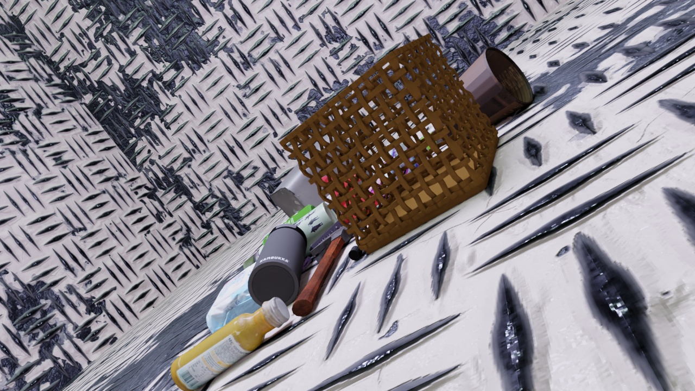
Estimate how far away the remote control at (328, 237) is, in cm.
100.3
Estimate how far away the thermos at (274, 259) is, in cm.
91.5
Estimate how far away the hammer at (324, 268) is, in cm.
82.2
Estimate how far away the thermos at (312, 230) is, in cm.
108.6
